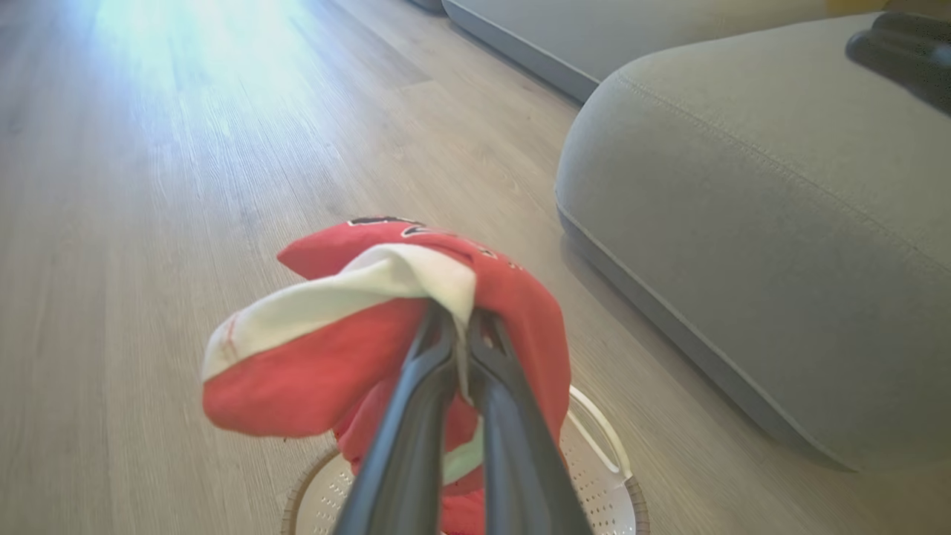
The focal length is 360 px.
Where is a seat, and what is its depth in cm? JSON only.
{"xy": [743, 186], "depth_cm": 37.4}
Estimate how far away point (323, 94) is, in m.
1.09
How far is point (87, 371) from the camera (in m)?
0.53
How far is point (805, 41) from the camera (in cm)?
48.5
